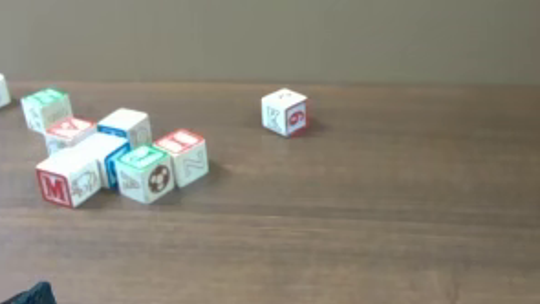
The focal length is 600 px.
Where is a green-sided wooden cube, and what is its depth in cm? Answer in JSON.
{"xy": [143, 163], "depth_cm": 43.1}
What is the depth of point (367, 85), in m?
0.63
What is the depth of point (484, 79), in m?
0.65
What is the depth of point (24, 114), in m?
0.57
